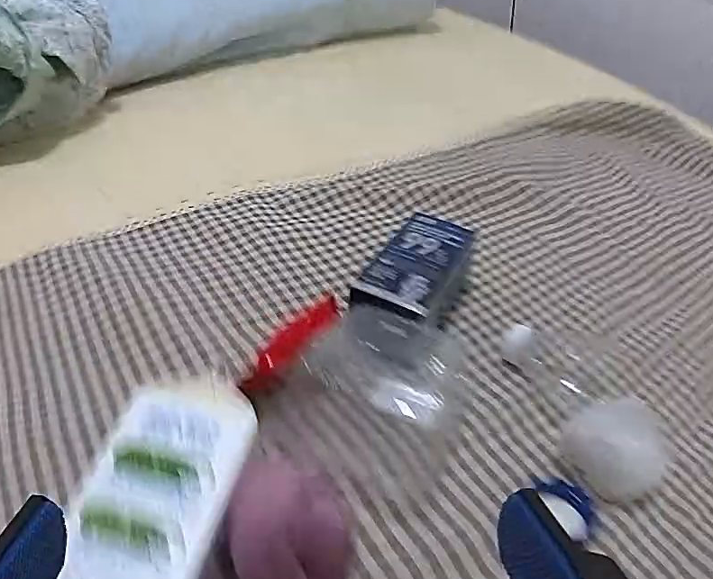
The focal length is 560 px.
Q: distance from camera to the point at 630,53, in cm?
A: Close to 145.1 centimetres.
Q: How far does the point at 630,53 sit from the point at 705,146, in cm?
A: roughly 84.4 centimetres
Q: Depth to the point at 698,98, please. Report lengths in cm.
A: I'd estimate 131.4 centimetres.
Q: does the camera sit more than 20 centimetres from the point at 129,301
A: Yes
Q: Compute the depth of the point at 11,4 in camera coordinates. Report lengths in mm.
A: Looks like 615 millimetres.
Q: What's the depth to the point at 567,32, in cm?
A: About 162.1 centimetres from the camera.
